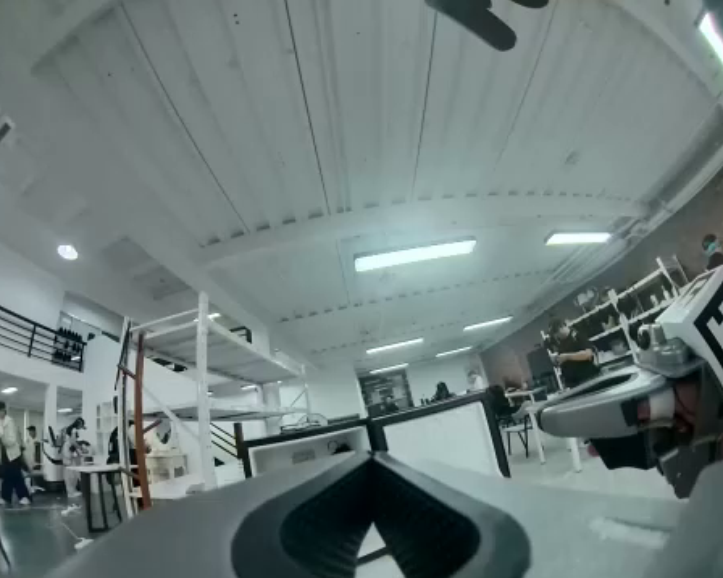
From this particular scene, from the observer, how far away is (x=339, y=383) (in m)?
4.85

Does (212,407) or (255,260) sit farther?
(255,260)

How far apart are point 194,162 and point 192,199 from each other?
1.100 feet

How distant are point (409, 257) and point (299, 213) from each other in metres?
1.05

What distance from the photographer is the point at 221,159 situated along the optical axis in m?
1.46

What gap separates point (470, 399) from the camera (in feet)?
2.29

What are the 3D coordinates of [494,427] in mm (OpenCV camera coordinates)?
(439, 438, 647)

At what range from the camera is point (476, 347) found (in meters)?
4.81

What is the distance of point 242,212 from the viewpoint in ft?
6.23

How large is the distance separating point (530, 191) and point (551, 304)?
320.5 centimetres

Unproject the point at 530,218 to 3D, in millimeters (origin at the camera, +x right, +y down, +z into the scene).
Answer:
(1966, -892, 2536)

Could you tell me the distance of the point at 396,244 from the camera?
2678 mm

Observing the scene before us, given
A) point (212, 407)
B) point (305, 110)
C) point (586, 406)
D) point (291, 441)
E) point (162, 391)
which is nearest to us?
point (586, 406)

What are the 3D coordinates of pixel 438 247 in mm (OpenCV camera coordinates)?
(704, -393, 2211)

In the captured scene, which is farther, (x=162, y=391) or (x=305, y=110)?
(x=162, y=391)

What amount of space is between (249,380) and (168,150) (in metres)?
2.34

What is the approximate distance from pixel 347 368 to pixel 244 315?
9.220ft

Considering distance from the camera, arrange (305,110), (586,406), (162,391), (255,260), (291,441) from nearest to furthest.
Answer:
(586,406), (291,441), (305,110), (255,260), (162,391)

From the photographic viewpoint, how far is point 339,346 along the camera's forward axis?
517.1 centimetres

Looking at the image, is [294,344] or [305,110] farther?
[294,344]

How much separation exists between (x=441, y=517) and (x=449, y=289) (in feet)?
13.28

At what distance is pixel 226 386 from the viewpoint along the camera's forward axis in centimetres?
493.1

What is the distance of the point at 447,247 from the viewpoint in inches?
87.61
